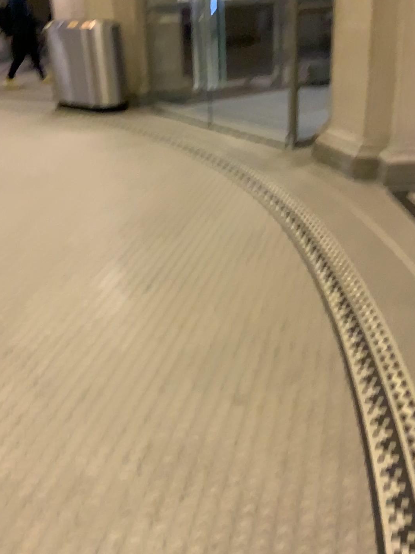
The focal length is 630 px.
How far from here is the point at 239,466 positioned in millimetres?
1906

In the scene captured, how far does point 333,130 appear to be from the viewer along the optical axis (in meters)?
5.01

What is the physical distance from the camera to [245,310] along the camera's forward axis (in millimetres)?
2822

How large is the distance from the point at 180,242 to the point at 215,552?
220cm

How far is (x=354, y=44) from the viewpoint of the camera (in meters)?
4.59

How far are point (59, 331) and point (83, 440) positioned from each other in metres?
0.77

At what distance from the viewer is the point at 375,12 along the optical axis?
14.1ft

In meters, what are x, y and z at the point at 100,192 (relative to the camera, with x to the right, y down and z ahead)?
(-0.78, -0.62, 4.58)

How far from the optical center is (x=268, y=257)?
3.35 metres

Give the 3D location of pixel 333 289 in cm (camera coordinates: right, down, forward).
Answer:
(61, 6, 300)

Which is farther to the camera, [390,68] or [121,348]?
[390,68]

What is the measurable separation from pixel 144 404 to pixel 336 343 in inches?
33.1

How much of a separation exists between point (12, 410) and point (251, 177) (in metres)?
2.97

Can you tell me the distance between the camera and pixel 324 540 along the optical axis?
1.64m

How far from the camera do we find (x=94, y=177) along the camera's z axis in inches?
195

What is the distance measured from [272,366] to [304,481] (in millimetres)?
630

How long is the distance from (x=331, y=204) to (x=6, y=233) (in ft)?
6.82

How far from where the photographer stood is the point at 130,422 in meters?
2.13

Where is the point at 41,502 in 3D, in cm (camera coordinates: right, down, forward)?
(-48, 66, 181)
